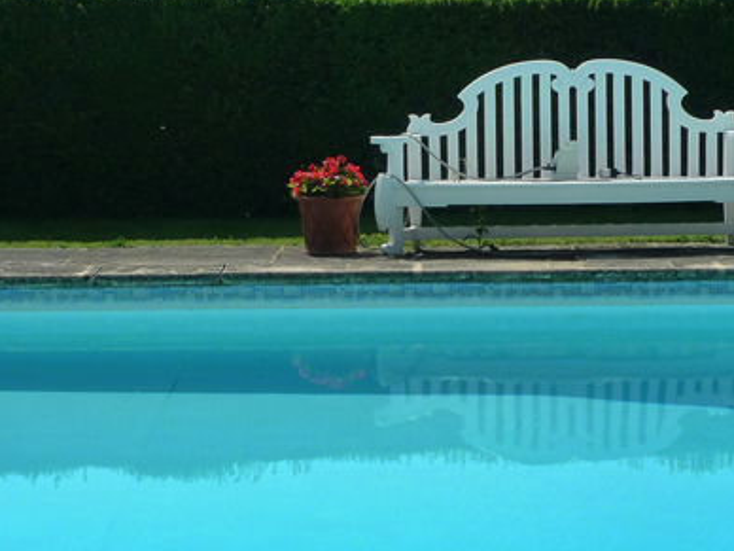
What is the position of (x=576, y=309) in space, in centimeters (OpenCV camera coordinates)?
(115, 19, 812)

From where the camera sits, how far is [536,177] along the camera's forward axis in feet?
30.6

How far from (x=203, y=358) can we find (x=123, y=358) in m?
0.40

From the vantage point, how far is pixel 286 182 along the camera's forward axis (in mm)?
11043

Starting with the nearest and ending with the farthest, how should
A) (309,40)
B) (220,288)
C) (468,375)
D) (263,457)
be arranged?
(263,457), (468,375), (220,288), (309,40)

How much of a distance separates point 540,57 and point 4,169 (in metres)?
3.99

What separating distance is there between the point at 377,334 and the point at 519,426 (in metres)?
2.05

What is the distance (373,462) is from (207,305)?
3119mm

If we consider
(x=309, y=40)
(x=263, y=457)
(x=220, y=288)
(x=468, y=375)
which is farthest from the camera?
(x=309, y=40)

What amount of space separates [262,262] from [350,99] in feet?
8.57

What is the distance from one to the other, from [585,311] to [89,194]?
14.9ft

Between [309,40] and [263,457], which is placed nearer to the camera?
[263,457]

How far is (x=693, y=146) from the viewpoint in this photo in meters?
9.28

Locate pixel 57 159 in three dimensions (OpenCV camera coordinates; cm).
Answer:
(-223, -83, 1111)

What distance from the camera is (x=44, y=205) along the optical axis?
36.8 ft

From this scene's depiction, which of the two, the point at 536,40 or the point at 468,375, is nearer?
the point at 468,375

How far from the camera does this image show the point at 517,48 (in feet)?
35.6

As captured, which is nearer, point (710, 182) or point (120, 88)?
point (710, 182)

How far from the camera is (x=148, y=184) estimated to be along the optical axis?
1114cm

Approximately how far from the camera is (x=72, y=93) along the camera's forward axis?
11.0 meters

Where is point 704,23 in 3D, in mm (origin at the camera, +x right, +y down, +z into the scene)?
(2464, -1839, 10737)

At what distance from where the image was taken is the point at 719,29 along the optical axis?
10732 mm

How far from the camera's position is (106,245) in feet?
32.1
